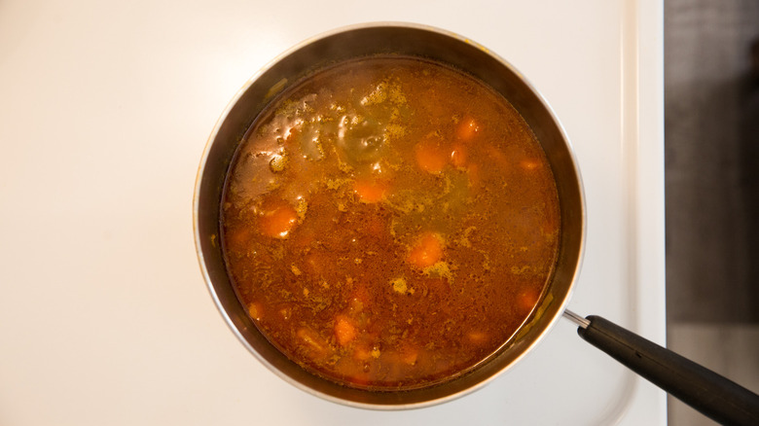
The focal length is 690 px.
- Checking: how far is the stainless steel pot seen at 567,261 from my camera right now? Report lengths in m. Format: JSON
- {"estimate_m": 0.364}
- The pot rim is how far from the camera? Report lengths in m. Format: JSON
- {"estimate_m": 0.343}
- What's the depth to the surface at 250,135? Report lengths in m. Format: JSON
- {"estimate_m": 0.381}
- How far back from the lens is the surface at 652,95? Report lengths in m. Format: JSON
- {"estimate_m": 0.404}
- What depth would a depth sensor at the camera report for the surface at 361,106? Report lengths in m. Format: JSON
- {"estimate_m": 0.376}
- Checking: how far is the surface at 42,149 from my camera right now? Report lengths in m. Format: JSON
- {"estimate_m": 0.411}
